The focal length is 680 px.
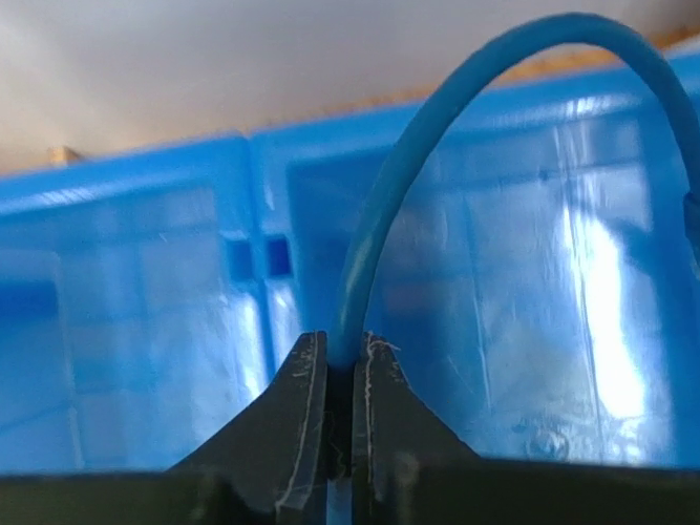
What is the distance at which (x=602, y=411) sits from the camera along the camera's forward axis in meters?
0.276

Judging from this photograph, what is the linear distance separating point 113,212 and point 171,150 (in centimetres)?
4.5

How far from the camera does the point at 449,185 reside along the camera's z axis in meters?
0.280

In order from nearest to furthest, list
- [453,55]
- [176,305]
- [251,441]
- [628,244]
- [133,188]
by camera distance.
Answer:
[251,441], [133,188], [628,244], [176,305], [453,55]

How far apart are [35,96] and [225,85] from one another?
9.6 centimetres

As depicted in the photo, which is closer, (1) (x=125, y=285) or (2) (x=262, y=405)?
(2) (x=262, y=405)

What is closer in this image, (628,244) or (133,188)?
(133,188)

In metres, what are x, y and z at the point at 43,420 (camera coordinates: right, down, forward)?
(-0.136, 0.070, 0.296)

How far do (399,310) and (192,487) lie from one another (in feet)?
0.841

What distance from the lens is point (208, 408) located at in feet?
1.013

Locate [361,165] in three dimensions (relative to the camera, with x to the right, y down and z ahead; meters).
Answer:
(0.003, -0.028, 0.194)

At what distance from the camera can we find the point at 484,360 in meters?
0.285

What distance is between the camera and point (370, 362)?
0.397 ft

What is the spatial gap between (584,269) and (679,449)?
8.1 cm

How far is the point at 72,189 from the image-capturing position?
0.652 ft

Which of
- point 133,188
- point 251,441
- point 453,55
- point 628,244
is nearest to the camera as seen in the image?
point 251,441

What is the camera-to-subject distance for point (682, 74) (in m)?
0.169

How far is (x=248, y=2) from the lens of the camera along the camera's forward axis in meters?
0.299

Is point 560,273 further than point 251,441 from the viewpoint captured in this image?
Yes

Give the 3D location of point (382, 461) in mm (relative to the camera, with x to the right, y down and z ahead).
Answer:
(4, 23, 79)

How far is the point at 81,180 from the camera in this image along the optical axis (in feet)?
0.651

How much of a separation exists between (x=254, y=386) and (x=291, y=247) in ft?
0.133

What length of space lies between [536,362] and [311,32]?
0.602ft
